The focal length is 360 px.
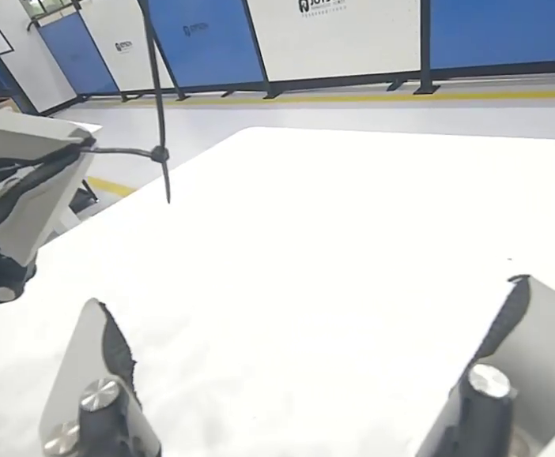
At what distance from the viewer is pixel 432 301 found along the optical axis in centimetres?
26.8

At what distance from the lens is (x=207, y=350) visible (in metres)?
0.302

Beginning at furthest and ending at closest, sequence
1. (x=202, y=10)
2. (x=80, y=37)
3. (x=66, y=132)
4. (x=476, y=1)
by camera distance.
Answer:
(x=80, y=37), (x=202, y=10), (x=476, y=1), (x=66, y=132)

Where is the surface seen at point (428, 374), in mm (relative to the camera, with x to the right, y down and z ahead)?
(105, 102, 221)

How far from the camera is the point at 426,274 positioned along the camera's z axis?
0.960 feet

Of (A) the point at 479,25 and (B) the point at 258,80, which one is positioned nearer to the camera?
(A) the point at 479,25

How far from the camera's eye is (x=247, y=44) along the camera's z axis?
9.210 ft

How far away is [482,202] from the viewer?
0.342 meters

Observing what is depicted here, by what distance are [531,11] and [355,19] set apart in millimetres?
923

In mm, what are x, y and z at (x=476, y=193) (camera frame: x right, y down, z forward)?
(211, -35, 355)

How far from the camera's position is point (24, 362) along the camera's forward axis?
362mm

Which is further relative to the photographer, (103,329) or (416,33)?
(416,33)

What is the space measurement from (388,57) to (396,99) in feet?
0.908

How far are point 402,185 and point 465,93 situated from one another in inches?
72.42

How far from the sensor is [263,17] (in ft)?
8.508

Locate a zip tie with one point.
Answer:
(147, 43)

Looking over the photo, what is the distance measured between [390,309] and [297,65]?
2654mm

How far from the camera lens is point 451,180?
38.6cm
